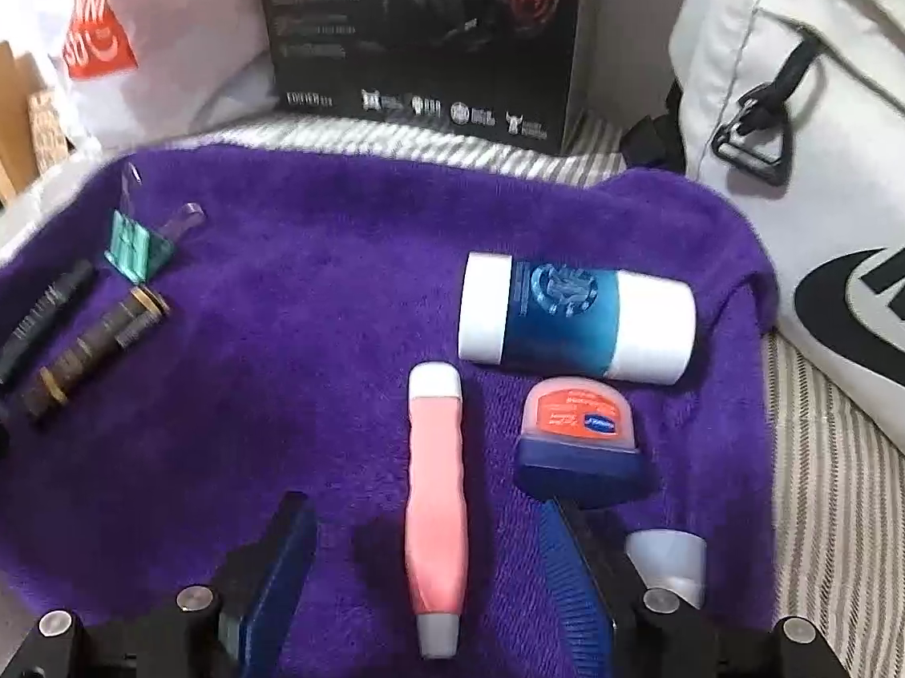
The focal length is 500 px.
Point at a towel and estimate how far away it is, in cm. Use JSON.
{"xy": [289, 361], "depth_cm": 17.5}
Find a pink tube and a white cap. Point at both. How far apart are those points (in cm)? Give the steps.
Pink tube: pixel (435, 514), depth ≈ 12.8 cm
White cap: pixel (667, 554), depth ≈ 10.7 cm
Offset in the image plane ≈ 5.8 cm
Depth offset = 12.8 − 10.7 = 2.1 cm
Total distance = √(offset in the image plane² + depth offset²) = √(5.8² + 2.1²) = 6.2 cm
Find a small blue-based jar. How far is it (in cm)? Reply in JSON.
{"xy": [579, 433], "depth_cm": 13.1}
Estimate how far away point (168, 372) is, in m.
0.17
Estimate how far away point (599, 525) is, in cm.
13.4
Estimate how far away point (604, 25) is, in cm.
25.0
